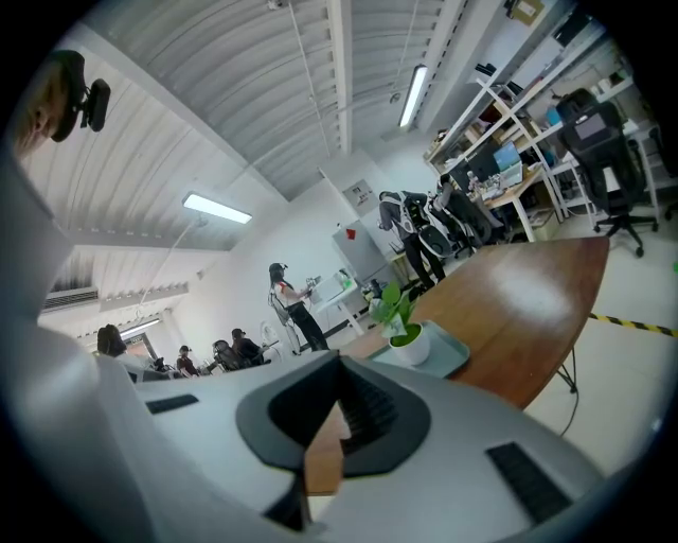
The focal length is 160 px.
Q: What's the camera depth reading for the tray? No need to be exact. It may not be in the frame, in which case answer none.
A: Looks like 0.3 m.
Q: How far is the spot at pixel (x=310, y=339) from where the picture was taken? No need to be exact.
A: The depth is 2.2 m.
